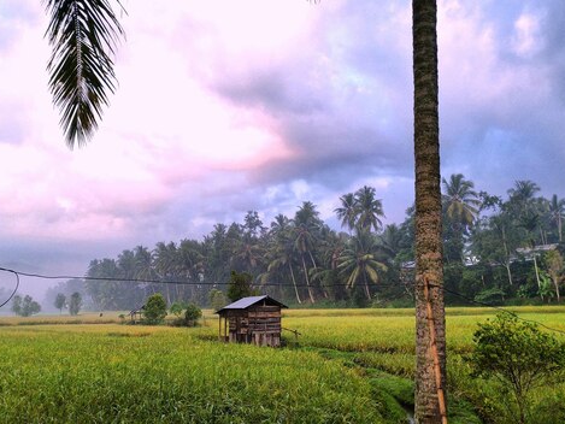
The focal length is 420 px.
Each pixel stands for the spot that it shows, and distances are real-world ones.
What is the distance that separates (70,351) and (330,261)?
5334cm

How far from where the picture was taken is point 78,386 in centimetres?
923

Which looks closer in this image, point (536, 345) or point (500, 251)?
point (536, 345)

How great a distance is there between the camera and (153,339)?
926 inches

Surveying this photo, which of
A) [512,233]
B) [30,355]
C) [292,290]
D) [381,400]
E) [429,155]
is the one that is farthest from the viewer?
[292,290]

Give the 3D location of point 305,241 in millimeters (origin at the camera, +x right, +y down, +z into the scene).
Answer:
(3741, 4926, 70465)

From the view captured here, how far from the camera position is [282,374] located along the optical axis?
11.7 metres

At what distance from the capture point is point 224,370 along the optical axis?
1199 cm

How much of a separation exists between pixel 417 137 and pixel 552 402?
579 cm

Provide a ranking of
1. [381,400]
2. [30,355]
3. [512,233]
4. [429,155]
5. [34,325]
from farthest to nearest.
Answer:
[512,233], [34,325], [30,355], [381,400], [429,155]

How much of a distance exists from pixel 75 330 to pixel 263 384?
29484mm

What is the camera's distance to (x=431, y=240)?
714 centimetres

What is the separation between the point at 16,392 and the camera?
9117mm

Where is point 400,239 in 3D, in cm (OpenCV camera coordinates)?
(1803, 418, 6581)

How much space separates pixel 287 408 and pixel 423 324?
3.31 metres

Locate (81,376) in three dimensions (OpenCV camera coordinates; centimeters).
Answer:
(-502, 410, 1029)

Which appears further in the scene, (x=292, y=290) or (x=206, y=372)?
(x=292, y=290)

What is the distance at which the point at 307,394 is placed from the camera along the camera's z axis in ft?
31.4

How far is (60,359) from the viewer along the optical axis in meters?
14.6

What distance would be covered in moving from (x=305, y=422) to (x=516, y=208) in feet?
215

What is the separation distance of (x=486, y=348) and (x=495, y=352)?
161mm

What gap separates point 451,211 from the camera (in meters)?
60.6

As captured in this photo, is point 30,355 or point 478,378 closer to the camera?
point 478,378
